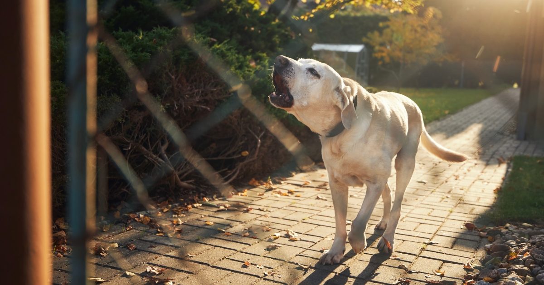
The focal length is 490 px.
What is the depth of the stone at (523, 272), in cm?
368.9
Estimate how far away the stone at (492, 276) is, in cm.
365.1
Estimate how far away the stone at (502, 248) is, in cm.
424.6
